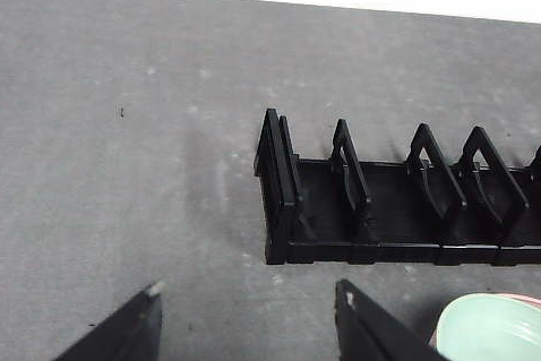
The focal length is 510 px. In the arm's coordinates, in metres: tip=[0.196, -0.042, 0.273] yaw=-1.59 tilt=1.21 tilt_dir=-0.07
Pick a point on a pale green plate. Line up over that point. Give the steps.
Pale green plate: at (508, 343)
Going straight down, the gripper lands: below the image
Error right in the image: about 0.241 m
Error up in the image: about 0.150 m
Image right, in the arm's axes = (cos(yaw), sin(yaw)) = (cos(-1.59), sin(-1.59)) = (-0.019, -1.000)
Image up, in the arm's axes = (-sin(yaw), cos(yaw)) = (1.000, -0.019)
Move = error right * image right + error up * image up = 0.241 * (-0.019, -1.000) + 0.150 * (1.000, -0.019) = (0.145, -0.244) m
Target = tip + move = (0.196, -0.042) + (0.145, -0.244) = (0.341, -0.286) m
Distance to move = sqrt(0.145^2 + (-0.244)^2) = 0.284 m
Lined up to begin with (within 0.02 m)? 0.284 >= 0.02, so no
